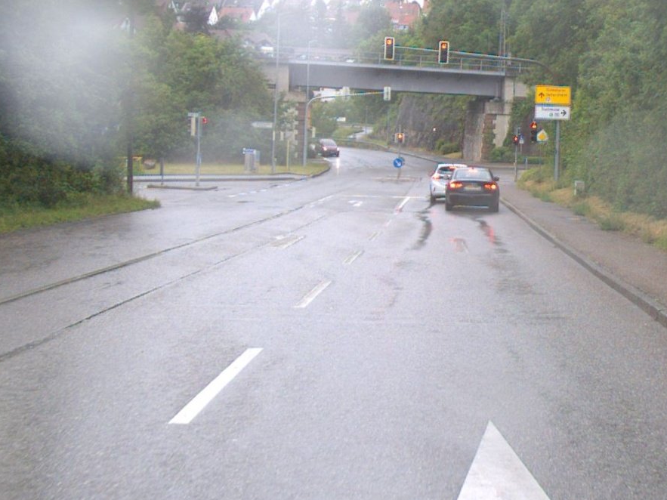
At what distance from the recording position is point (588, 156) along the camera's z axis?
1791 inches

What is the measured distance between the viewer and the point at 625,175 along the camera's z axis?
3683 cm

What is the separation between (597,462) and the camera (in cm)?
641

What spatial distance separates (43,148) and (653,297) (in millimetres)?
21482

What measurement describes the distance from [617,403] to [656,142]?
24.0 metres

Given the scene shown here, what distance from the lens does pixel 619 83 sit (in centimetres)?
3792

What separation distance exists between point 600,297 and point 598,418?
7.23 metres

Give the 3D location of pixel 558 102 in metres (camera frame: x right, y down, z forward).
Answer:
(10.16, -6.38, 54.38)

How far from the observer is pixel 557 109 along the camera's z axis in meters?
54.5

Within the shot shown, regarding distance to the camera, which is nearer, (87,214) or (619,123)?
(87,214)

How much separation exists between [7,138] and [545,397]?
2351cm

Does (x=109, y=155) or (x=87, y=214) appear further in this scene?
(x=109, y=155)

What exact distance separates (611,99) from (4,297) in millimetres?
27812

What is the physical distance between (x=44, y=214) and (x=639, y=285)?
20.7 meters

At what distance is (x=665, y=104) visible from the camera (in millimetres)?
29510

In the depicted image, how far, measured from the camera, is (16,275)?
16.6 meters

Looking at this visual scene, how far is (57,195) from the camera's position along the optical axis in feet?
112

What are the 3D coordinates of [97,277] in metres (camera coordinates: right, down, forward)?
(-3.05, 0.33, 16.54)

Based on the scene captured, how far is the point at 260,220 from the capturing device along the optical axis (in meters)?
32.5

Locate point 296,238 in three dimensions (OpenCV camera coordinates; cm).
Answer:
(-74, -23, 2547)
